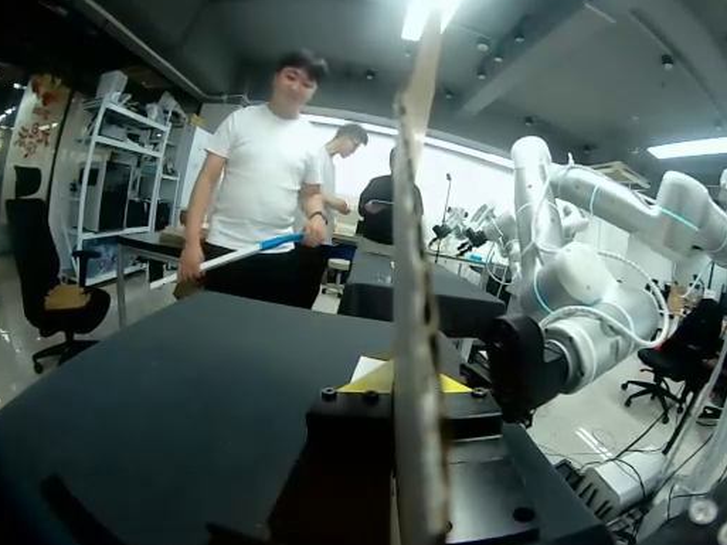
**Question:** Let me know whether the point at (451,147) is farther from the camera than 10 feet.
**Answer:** Yes.

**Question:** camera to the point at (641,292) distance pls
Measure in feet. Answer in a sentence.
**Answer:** The z-distance from the camera to the point at (641,292) is 1.0 feet.

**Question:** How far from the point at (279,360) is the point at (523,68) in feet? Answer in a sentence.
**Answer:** The straight-line distance between the point at (523,68) and the point at (279,360) is 11.1 feet.

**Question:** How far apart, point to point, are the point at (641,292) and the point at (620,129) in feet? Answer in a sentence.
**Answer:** distance from the point at (641,292) to the point at (620,129) is roughly 16.2 feet

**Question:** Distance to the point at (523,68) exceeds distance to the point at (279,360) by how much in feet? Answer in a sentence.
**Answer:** From the camera, the point at (523,68) is more distant than the point at (279,360) by 5.7 feet.

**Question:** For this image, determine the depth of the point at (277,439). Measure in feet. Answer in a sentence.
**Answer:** The point at (277,439) has a depth from the camera of 1.0 feet.

